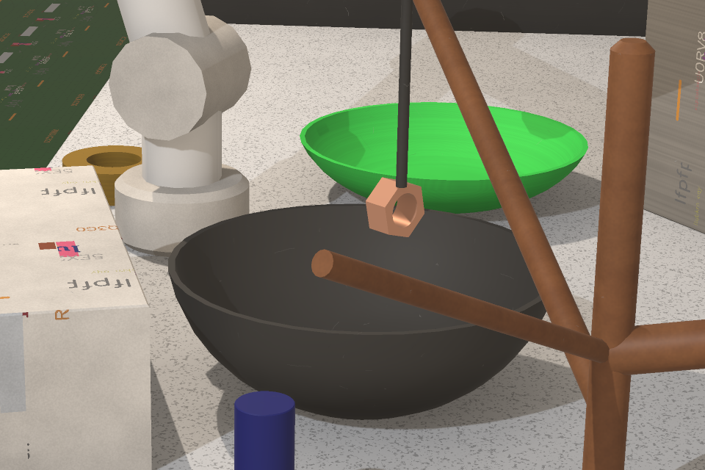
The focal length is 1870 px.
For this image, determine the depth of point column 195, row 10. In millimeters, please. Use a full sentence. From where the picture was taken, point column 195, row 10 is about 976 millimeters away.
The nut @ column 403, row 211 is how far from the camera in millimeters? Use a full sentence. The camera's distance to the nut @ column 403, row 211 comes out to 575 millimeters.
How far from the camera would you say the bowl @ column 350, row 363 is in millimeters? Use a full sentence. The scene depth at the bowl @ column 350, row 363 is 744 millimeters.
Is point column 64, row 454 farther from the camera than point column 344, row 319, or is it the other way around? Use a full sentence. Given point column 64, row 454 and point column 344, row 319, the farther one from the lens is point column 344, row 319.
